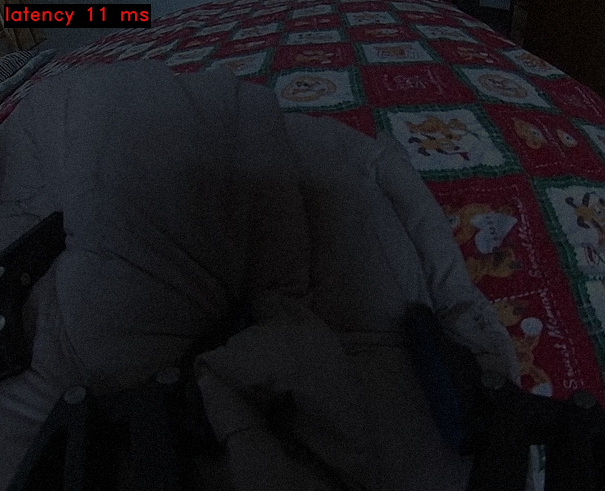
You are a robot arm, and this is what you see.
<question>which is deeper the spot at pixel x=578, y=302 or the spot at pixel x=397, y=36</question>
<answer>the spot at pixel x=397, y=36</answer>
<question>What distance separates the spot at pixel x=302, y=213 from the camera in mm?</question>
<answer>111 millimetres</answer>
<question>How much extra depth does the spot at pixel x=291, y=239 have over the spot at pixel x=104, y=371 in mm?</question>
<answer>29 millimetres</answer>
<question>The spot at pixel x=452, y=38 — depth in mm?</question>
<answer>354 millimetres</answer>
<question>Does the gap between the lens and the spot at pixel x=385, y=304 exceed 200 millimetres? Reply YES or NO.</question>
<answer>NO</answer>
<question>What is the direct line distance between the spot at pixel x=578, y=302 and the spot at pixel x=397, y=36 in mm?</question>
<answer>392 millimetres</answer>
